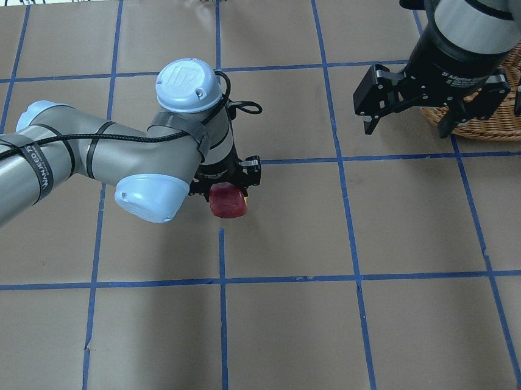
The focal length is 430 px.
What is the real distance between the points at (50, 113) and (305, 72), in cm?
62.8
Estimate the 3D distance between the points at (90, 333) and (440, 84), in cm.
67.1
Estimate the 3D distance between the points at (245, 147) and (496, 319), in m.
0.54
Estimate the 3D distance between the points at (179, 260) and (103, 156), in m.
0.37
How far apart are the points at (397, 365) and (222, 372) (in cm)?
29.3
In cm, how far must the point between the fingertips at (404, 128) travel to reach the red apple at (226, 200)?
32.3
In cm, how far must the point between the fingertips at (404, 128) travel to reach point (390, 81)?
10.7
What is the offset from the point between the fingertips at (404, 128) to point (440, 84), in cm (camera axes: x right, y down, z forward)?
-2.4, -3.0, -12.8
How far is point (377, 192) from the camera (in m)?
0.84
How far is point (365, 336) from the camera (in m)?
0.73
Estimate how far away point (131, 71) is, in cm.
99.3
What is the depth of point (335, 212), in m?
0.83
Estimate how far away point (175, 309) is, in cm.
76.9
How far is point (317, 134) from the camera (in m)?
0.90
